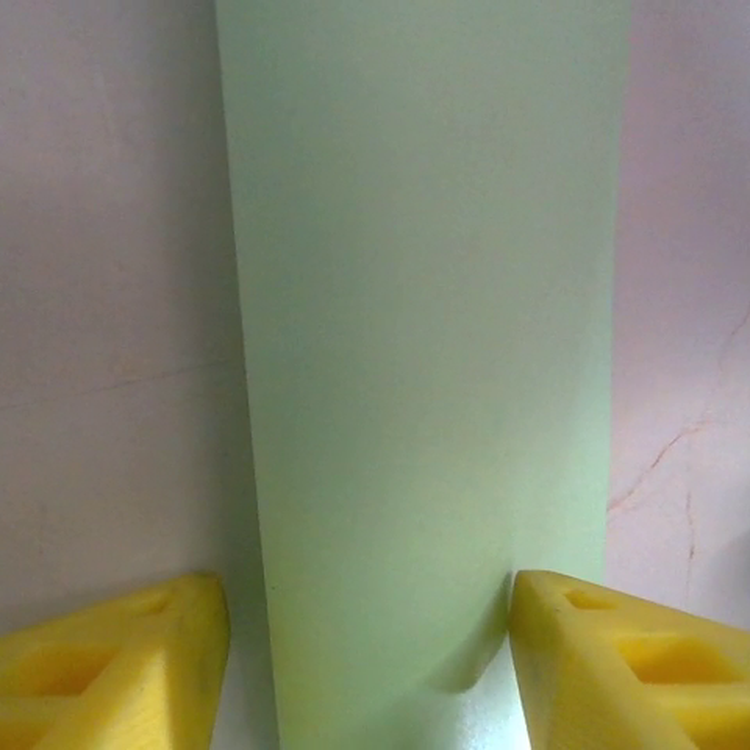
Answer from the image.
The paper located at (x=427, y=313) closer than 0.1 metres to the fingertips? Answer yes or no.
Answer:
yes
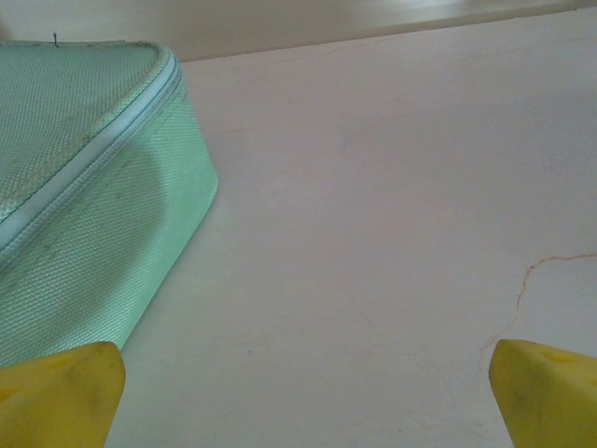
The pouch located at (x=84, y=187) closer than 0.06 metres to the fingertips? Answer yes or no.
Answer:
no
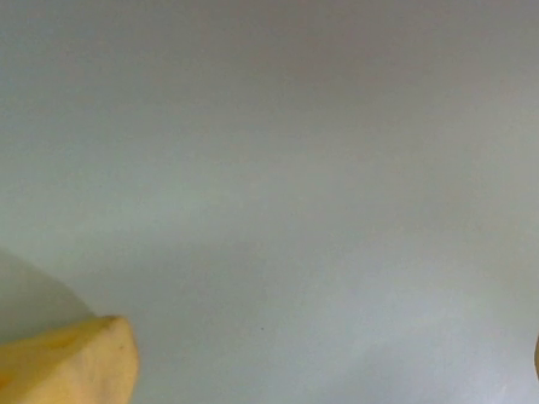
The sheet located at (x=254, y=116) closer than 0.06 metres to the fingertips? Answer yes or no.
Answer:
yes
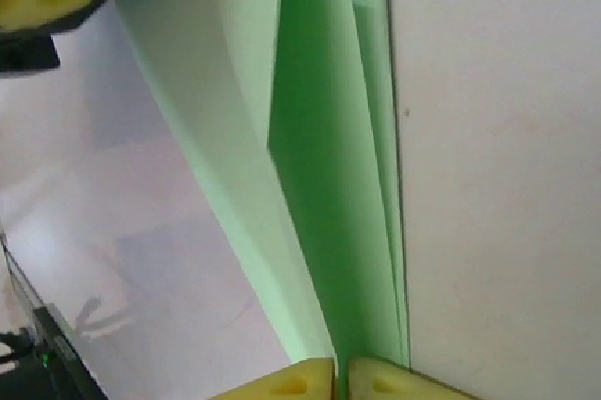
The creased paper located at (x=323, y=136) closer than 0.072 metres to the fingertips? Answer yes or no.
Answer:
yes
